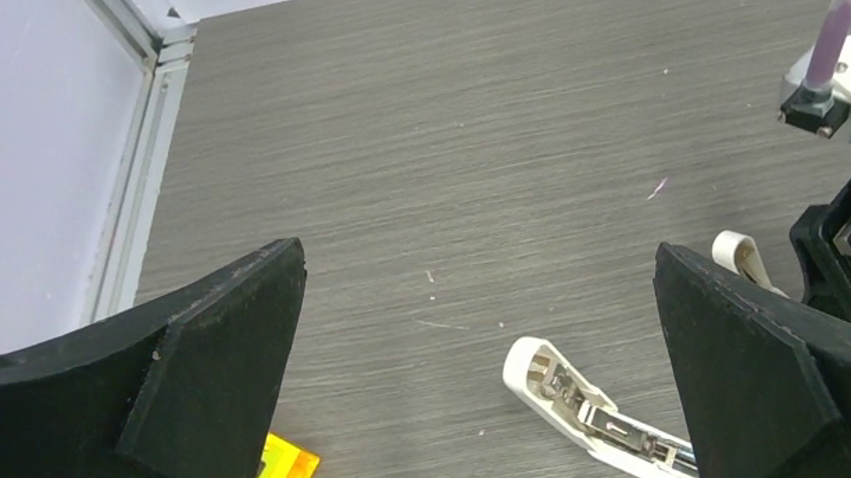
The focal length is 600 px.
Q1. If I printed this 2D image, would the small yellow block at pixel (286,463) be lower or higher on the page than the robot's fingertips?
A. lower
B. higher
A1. A. lower

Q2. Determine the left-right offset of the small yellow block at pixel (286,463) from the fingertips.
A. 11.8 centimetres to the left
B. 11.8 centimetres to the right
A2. A. 11.8 centimetres to the left

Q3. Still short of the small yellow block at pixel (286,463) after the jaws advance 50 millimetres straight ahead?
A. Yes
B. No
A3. B. No

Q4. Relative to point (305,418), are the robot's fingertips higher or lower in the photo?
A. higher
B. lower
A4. A. higher

